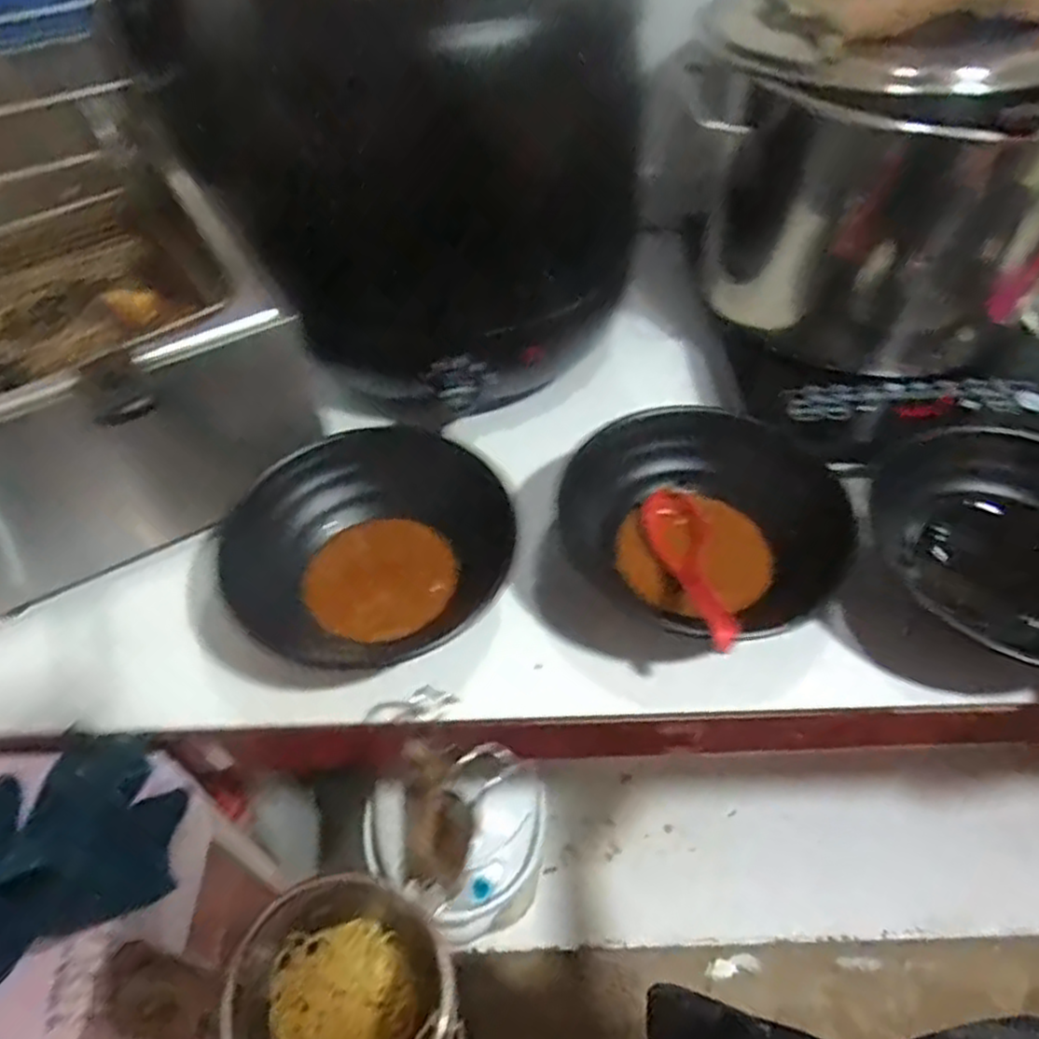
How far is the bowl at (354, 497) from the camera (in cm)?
52.1
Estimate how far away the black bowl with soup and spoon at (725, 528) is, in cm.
55.3
